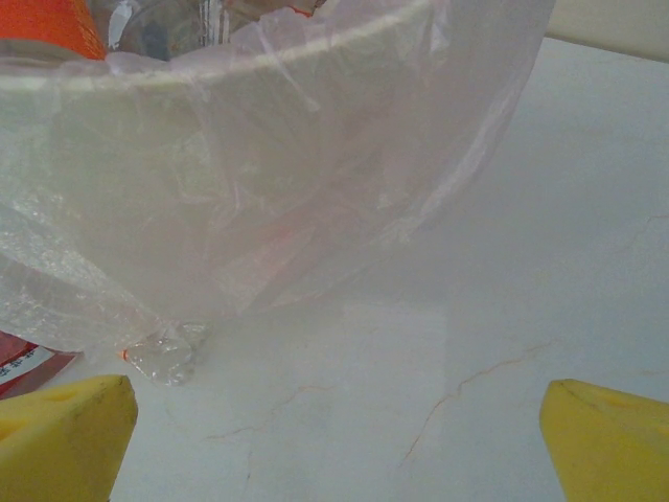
Q: Could you check which is nearer to the camera, the spot at (624, 303) or the point at (260, 188)?
A: The point at (260, 188)
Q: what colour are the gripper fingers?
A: Yellow
Q: Report the point-to-point distance between the point at (260, 188) and the spot at (526, 291). Report lengths in m.
A: Roughly 0.361 m
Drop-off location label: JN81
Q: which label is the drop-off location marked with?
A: The drop-off location is labelled JN81.
Q: Could you estimate how much farther the spot at (319, 456) is from the camera than the spot at (286, 72) in m?
A: Roughly 0.249 m
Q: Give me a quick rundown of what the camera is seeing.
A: A pale bin with a thin translucent plastic liner folded over its rim fills the upper left, with some packaging visible inside. It stands on a light, marble-look surface with thin brownish veins, and a crumpled bit of clear plastic and a red packet lie near it. Two yellow gripper fingers show at the bottom corners.
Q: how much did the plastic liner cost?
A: Can't tell the liner's price from a photo.
